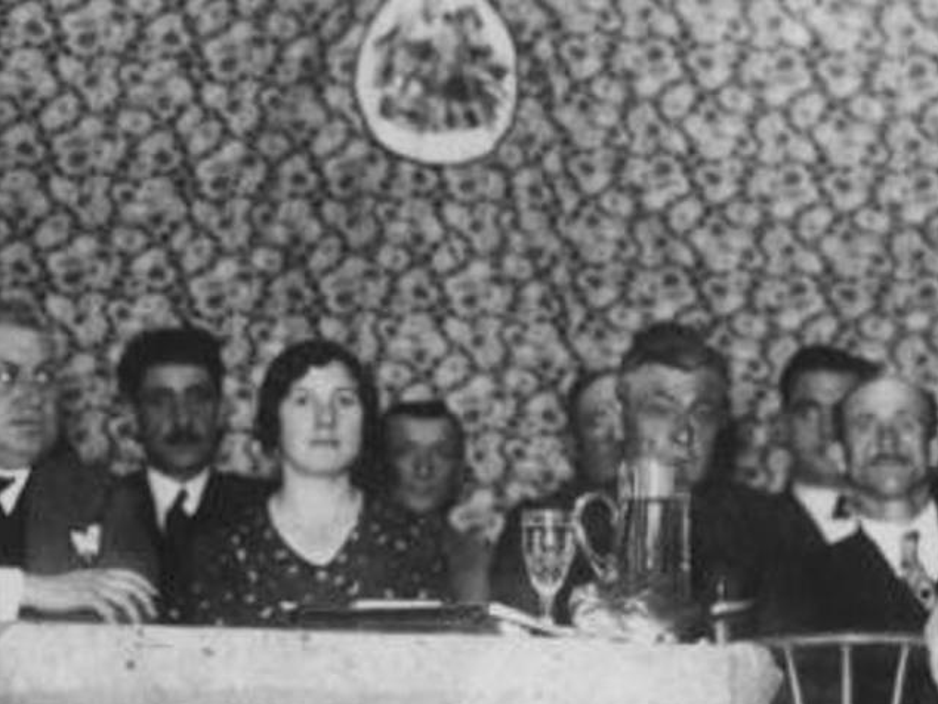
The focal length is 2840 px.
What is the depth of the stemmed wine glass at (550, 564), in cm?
388.3
